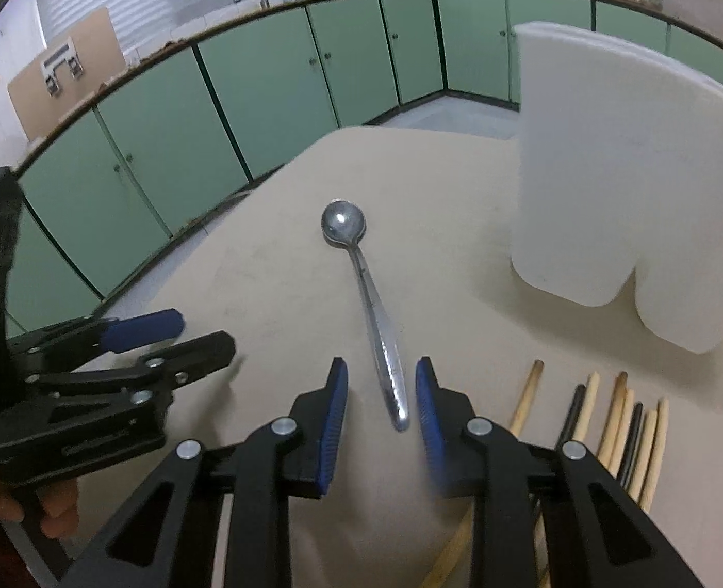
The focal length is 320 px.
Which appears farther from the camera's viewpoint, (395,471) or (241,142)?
(241,142)

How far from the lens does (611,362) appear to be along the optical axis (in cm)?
11.1

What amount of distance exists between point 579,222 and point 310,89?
4.621 feet

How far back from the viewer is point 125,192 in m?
0.93

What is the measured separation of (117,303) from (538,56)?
1.54 metres

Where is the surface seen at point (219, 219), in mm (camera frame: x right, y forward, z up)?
(-622, 1259, 320)

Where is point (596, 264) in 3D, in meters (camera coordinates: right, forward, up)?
(0.104, 0.112, 0.013)

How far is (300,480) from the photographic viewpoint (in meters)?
0.07

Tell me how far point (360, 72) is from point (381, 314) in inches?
60.72

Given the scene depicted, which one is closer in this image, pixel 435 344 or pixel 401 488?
pixel 401 488

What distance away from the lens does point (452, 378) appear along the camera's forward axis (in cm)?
13.0

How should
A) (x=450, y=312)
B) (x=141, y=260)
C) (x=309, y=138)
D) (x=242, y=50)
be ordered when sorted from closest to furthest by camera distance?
(x=450, y=312) → (x=242, y=50) → (x=141, y=260) → (x=309, y=138)

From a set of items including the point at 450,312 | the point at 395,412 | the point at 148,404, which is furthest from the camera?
the point at 450,312

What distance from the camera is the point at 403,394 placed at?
0.13 meters

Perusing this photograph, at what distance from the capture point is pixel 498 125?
51.92 inches

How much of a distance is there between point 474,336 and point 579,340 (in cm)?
5.3

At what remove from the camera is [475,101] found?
157.1 centimetres

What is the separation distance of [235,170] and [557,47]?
1.38 meters

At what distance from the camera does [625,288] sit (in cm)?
13.0

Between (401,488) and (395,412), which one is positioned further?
(395,412)

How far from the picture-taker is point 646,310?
11.2 centimetres

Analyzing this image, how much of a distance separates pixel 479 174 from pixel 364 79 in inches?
56.92
